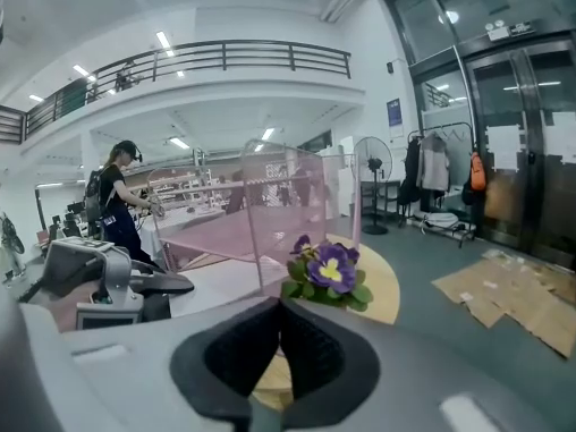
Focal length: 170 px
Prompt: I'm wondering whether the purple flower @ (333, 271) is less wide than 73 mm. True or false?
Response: True.

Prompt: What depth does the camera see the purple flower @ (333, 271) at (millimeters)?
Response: Measured from the camera, the purple flower @ (333, 271) is 196 mm away.

